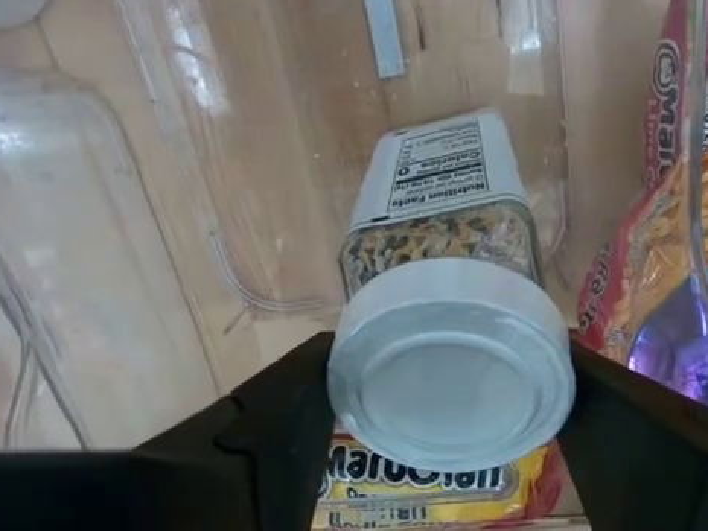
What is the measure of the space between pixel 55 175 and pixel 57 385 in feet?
0.376

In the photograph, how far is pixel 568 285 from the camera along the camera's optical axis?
0.638 feet

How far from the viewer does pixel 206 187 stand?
0.208 metres

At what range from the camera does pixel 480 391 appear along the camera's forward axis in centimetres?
8.8

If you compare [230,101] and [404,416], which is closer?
[404,416]

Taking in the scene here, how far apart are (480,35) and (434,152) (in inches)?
2.39

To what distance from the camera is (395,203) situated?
0.117m

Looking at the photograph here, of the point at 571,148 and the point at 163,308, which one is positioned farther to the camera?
the point at 163,308

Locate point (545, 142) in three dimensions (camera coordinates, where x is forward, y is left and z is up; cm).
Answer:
(17.5, -7.0, 4.5)

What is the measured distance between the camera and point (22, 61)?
20.1 centimetres

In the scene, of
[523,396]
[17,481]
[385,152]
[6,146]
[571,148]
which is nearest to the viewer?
[17,481]

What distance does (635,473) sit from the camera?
0.068 metres

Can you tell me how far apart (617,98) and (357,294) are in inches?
5.17

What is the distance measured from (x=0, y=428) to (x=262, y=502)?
296 millimetres

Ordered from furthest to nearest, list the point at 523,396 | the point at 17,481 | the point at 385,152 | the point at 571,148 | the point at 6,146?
the point at 6,146, the point at 571,148, the point at 385,152, the point at 523,396, the point at 17,481

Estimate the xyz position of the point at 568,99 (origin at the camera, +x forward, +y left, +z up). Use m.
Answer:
(0.168, -0.075, 0.058)

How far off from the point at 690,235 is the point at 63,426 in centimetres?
30.8

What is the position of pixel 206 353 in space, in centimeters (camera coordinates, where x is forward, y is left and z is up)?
(24.2, 6.9, -4.2)

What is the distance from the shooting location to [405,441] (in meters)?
0.095

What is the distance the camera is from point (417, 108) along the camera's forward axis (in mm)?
179

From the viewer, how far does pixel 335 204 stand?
200mm

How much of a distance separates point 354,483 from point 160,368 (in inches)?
4.38

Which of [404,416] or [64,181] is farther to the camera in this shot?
[64,181]
